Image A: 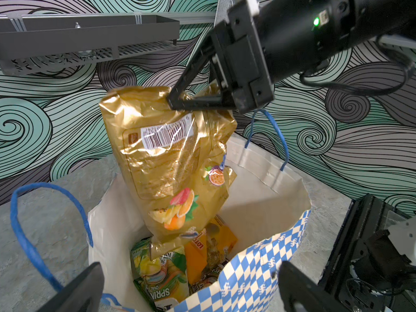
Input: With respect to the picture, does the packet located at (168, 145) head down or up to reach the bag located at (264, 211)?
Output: Down
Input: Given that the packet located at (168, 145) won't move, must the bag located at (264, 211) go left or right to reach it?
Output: Left
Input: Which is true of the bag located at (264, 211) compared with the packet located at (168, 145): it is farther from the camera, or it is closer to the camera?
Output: Farther
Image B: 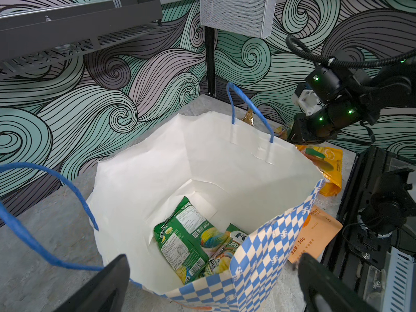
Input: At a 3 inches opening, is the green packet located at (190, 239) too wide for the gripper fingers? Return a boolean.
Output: True
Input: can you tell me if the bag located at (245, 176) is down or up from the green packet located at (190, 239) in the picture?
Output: Up
